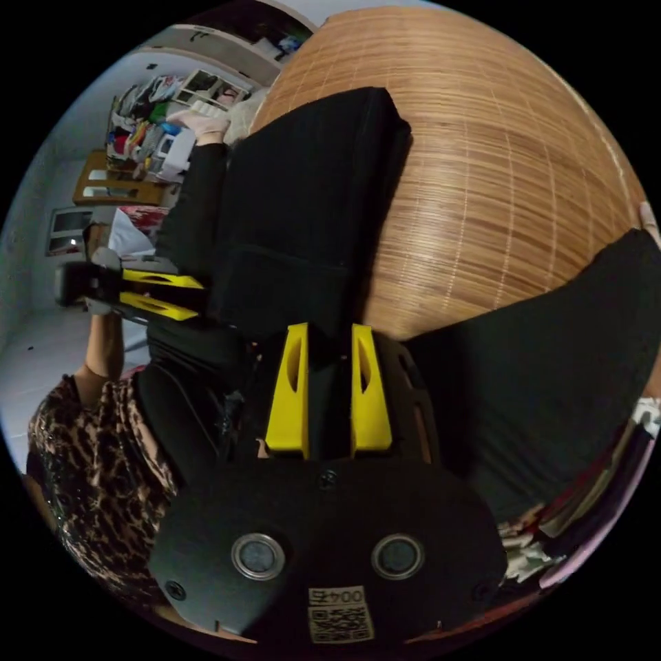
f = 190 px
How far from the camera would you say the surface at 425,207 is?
approximately 187 mm
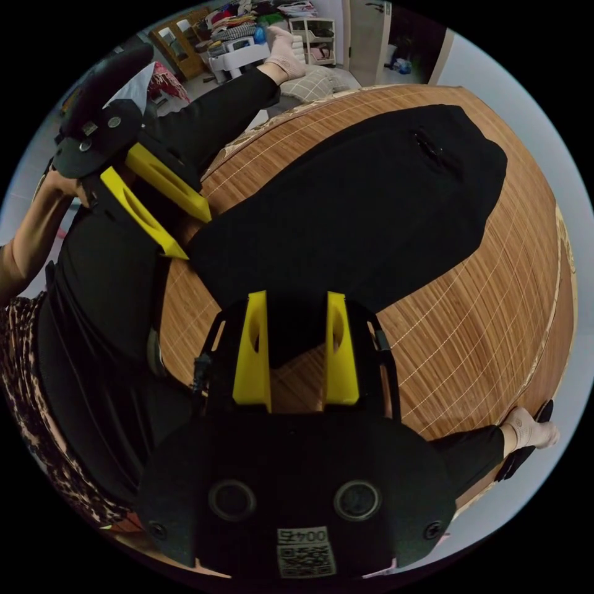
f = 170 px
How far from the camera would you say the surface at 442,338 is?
approximately 206 mm
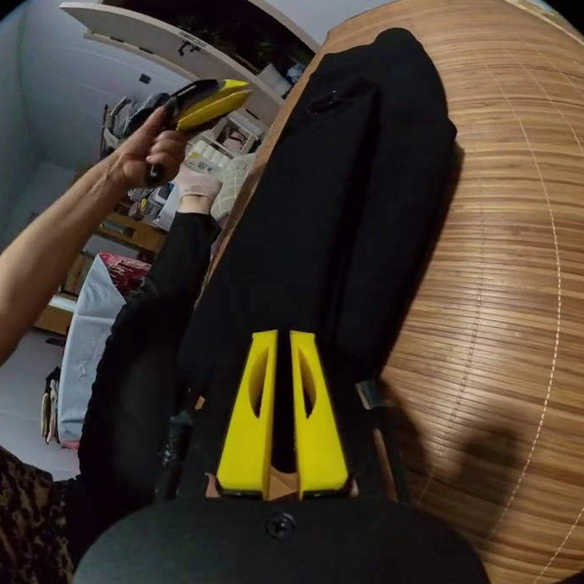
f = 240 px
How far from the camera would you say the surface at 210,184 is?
approximately 702 mm
